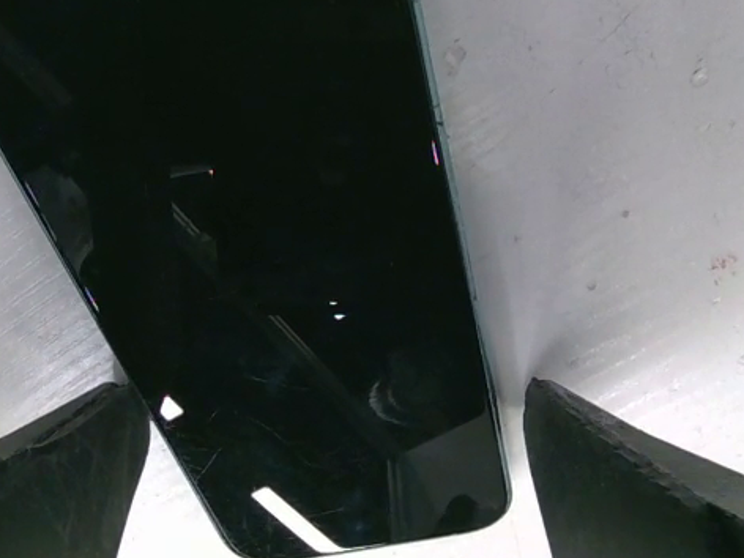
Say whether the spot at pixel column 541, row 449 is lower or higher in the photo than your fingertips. lower
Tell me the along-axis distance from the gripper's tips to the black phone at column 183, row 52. 1.4 cm
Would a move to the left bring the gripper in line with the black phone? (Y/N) Y
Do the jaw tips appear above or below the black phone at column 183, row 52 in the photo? below
